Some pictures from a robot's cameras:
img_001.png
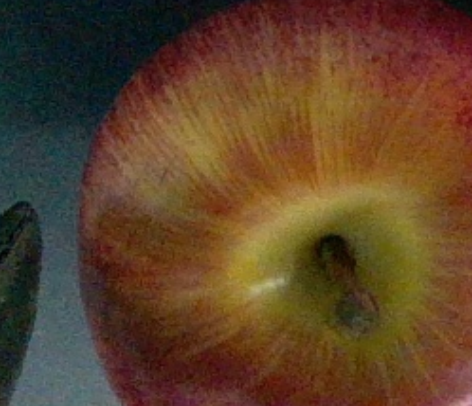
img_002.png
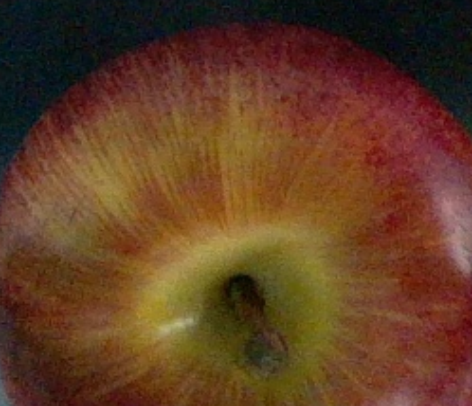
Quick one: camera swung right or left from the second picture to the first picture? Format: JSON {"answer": "left"}
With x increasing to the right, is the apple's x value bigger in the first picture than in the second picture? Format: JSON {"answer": "yes"}
